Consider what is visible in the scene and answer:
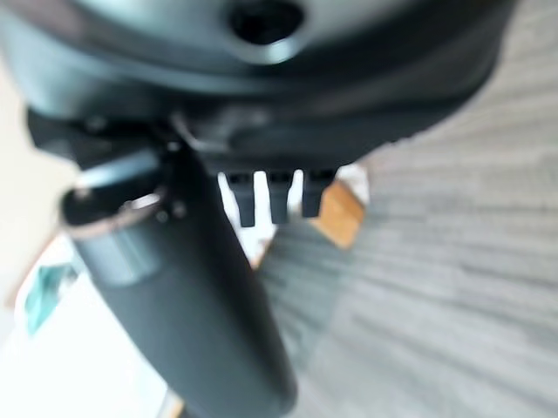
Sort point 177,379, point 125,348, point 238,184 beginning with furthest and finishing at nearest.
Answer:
1. point 125,348
2. point 238,184
3. point 177,379

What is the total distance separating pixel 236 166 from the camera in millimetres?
78

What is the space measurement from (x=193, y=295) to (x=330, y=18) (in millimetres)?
57

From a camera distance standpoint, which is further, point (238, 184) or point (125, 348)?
point (125, 348)

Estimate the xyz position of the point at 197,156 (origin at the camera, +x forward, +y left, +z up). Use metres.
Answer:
(0.064, 0.020, 0.015)

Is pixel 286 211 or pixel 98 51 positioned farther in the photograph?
pixel 286 211

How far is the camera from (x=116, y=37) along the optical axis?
0.131 ft

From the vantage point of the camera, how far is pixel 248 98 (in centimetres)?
4.9

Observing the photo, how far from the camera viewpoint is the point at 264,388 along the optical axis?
0.07 m

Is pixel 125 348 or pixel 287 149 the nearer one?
pixel 287 149

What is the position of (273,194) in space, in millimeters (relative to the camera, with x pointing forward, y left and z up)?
(140, 2, 12)

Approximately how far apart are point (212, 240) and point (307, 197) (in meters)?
0.10

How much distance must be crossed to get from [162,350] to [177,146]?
0.156ft

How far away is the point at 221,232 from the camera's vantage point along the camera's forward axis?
0.202ft

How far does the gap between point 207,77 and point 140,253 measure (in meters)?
0.04

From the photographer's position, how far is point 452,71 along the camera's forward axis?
1.95 inches

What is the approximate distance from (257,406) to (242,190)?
10.2cm

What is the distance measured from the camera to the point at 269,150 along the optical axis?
0.07 m

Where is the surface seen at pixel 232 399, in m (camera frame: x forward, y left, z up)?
(0.071, 0.012, -0.049)

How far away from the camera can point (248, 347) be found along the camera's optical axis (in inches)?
2.63

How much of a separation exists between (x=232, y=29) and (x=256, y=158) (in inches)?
1.34

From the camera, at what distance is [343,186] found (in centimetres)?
83.9

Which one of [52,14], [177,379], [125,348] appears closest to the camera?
[52,14]
